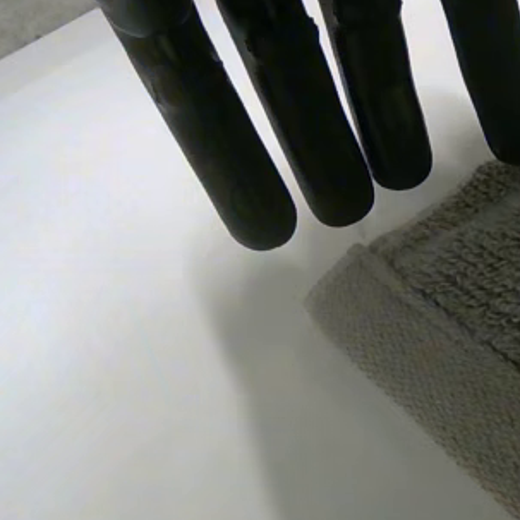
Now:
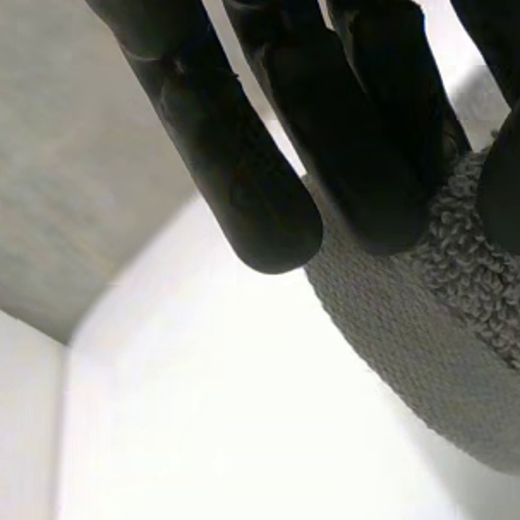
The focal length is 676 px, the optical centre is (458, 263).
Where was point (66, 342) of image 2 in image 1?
out of view
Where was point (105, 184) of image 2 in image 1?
out of view
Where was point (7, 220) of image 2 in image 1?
out of view
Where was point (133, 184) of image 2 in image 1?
out of view
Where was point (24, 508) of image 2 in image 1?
out of view
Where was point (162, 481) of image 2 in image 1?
out of view
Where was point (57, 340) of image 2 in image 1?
out of view
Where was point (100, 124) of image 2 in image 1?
out of view
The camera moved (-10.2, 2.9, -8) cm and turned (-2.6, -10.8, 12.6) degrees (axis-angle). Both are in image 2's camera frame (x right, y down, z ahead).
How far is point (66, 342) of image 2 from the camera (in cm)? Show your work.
Same point in image 1: out of view, so can't triangulate
Depth ≈ 66.2 cm
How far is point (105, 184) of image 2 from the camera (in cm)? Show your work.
Same point in image 1: out of view, so can't triangulate
Depth ≈ 63.5 cm
